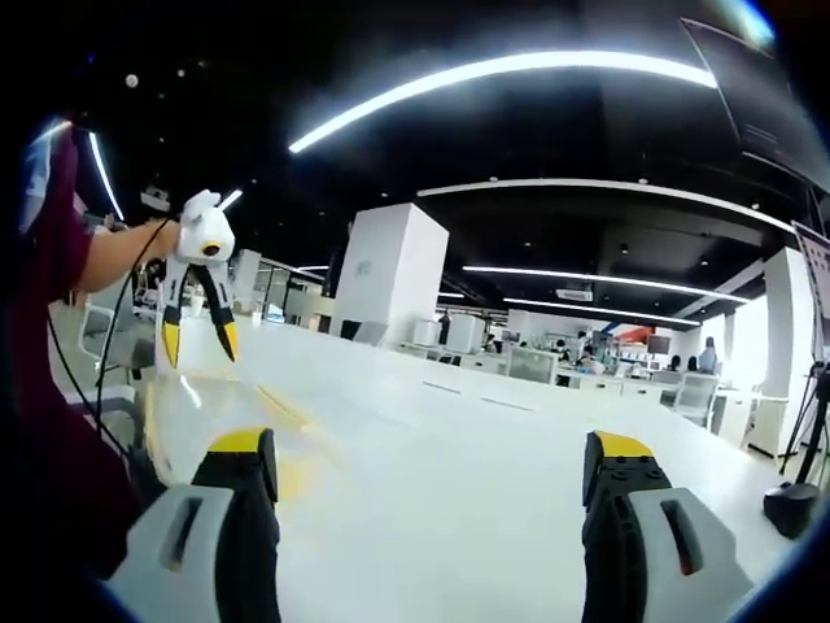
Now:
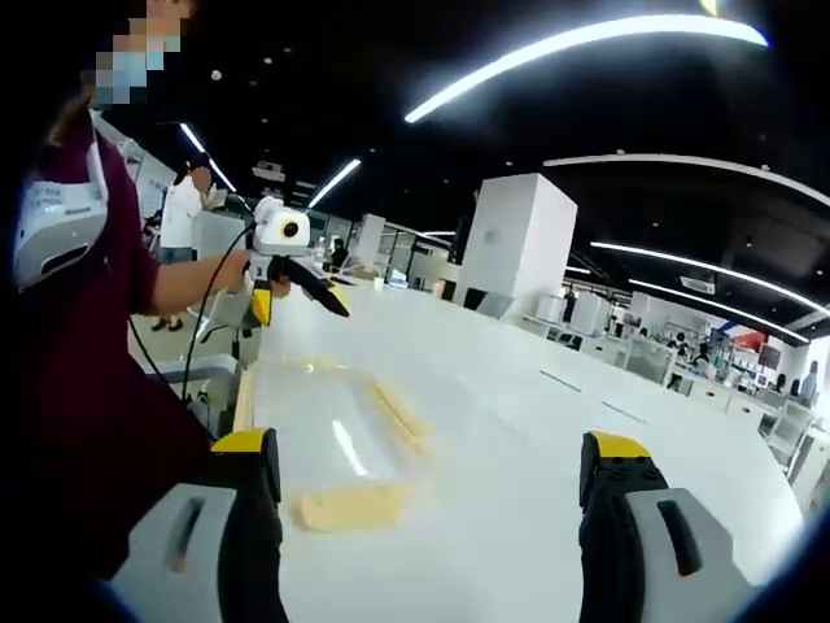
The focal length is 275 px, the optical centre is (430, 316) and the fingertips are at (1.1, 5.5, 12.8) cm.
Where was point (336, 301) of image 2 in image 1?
[226, 337]
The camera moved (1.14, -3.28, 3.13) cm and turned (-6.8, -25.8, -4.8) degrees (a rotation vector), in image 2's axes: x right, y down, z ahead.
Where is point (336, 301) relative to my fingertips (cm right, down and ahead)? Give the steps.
In image 1: (226, 337)
Lens distortion: too large to triangulate
Depth ≈ 33.7 cm
Right of the camera ≈ -12.0 cm
Down from the camera ≈ -1.9 cm
From the fingertips = (right, down, depth) - fingertips = (-12.0, -1.9, 33.7) - (1.1, 5.5, 12.8) = (-13.1, -7.4, 20.9) cm
Between the fingers? no
